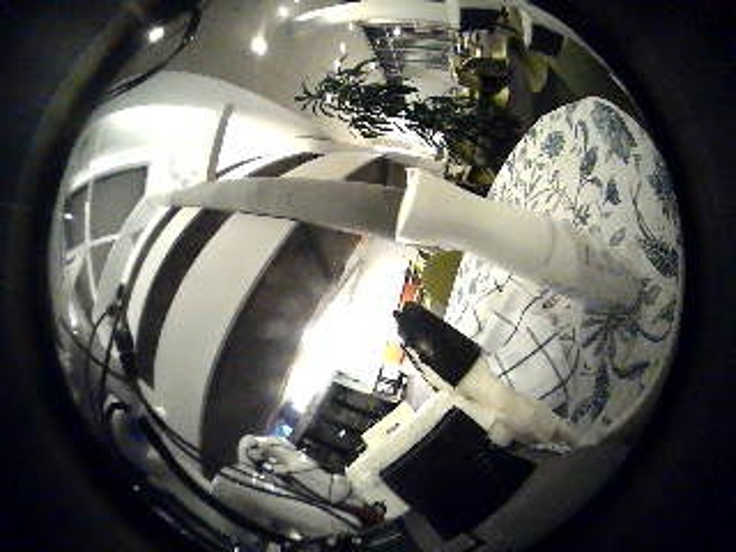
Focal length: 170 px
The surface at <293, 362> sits 2.8m from the camera.
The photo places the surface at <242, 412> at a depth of 1.7m.
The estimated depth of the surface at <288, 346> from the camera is 2.6m.
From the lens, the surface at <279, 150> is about 4.0m away.
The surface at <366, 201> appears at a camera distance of 1.8m.
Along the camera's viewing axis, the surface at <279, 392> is 2.6m out.
